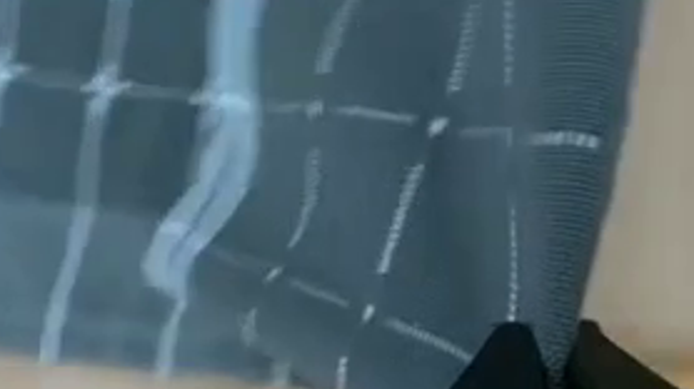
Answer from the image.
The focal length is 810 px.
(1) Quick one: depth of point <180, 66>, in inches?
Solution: Roughly 9.6 in.
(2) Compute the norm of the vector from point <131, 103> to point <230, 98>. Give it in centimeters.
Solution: Straight line: 2.9 cm.
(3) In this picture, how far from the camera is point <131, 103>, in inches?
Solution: About 9.6 in from the camera.
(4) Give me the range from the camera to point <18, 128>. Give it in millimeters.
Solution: It's 245 mm away.
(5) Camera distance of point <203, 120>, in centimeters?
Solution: It's about 24.1 cm away.
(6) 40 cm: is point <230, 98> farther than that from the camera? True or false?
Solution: False
